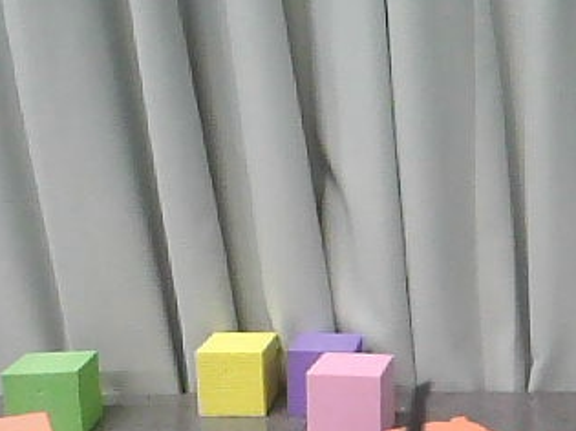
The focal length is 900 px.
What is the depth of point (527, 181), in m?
0.782
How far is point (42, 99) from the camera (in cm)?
78.1
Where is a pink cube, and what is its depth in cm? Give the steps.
Pixel: (350, 386)
Edges: (308, 401), (394, 401)
Size in the image = 394 − 308 = 86 px
True size ≈ 6.8 cm
Depth = focal length × true size / size in the image = 900 × 6.8 / 86 = 71.2 cm
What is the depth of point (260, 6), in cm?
76.8
